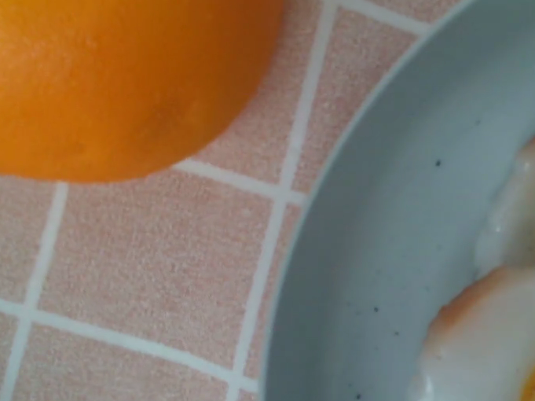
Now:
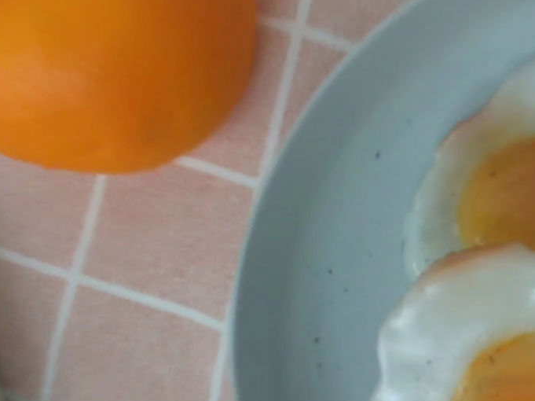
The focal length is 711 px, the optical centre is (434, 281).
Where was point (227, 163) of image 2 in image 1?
[238, 167]
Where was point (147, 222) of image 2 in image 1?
[127, 241]
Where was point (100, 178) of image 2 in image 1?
[61, 185]
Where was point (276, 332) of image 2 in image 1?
[308, 387]
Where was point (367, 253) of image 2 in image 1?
[424, 286]
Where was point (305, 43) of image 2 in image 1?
[342, 13]
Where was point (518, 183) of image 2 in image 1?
out of view
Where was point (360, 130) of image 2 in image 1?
[424, 130]
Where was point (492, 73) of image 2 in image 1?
out of view
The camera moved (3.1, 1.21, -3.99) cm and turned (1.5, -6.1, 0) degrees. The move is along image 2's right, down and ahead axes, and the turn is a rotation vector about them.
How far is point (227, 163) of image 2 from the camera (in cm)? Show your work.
Match in image 1: (238, 167)
Lens distortion: small
Corrected for the turn = (238, 167) rotated by (-1.5, 6.1, 0) degrees = (318, 188)
Disparity in x = 318 - 227 = 91 px
Pixels from centre = 318 - 434 = -116 px
Depth = (focal length * move right - pixels from centre * move ahead) / disparity = (711 * 3.1 - (-116) * (-3.99)) / 91 = (2204.1 - 462.84) / 91 = 1741.26 / 91 = 19.1 cm
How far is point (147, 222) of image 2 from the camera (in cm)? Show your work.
Match in image 1: (127, 241)
Lens distortion: small
Corrected for the turn = (127, 241) rotated by (-1.5, 6.1, 0) degrees = (213, 261)
Disparity in x = 213 - 147 = 66 px
Pixels from centre = 213 - 434 = -221 px
Depth = (focal length * move right - pixels from centre * move ahead) / disparity = (711 * 3.1 - (-221) * (-3.99)) / 66 = (2204.1 - 881.79) / 66 = 1322.31 / 66 = 20.0 cm
